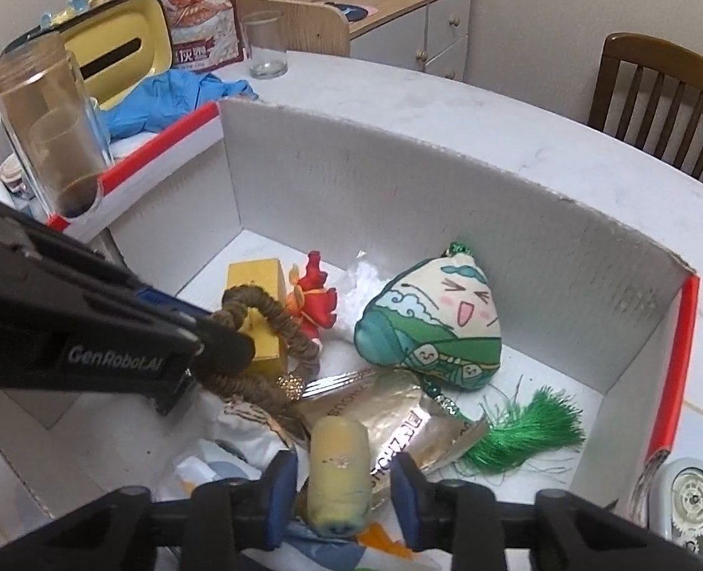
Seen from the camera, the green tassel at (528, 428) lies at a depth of 22 cm.
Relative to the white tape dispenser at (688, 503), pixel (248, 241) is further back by 15 cm.
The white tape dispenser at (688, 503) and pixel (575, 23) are 105 cm apart.
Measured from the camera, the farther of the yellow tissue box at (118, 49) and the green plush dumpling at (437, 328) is the yellow tissue box.
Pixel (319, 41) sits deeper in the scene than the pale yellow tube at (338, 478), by 44 cm.
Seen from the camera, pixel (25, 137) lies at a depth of 24 cm.
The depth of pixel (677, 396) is 13 cm.
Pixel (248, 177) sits 30 cm from the camera.
